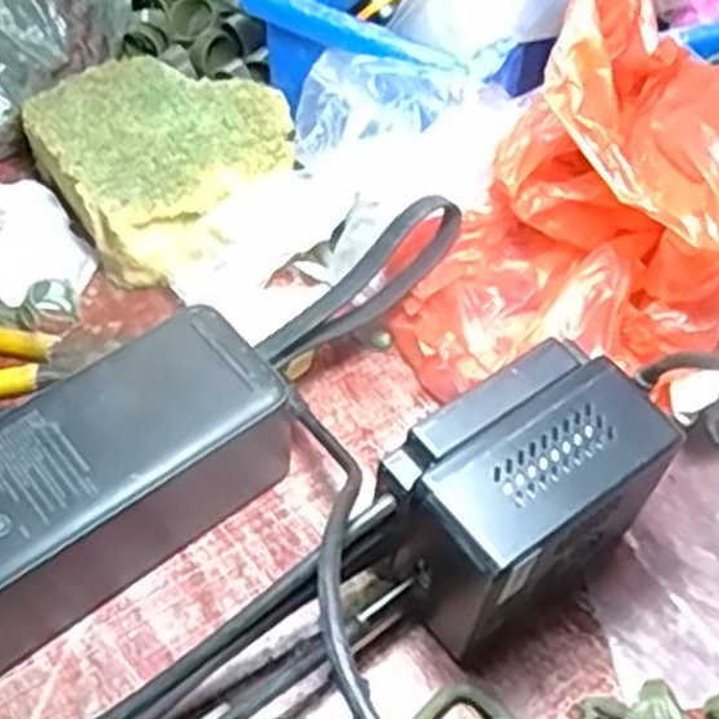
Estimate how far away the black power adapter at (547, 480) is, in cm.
30.7
